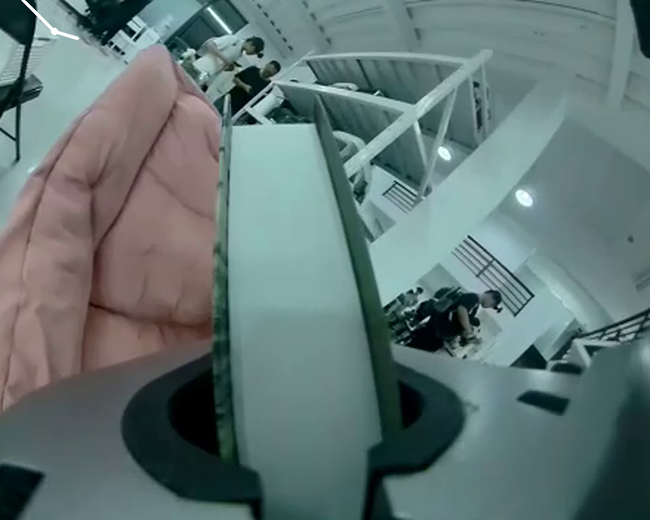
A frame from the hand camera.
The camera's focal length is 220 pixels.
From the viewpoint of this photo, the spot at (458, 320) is 236 cm away.
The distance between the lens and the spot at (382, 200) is 768 cm.
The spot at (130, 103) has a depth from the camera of 22 cm.
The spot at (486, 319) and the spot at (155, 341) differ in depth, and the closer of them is the spot at (155, 341).
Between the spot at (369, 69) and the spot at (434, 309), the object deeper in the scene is the spot at (434, 309).
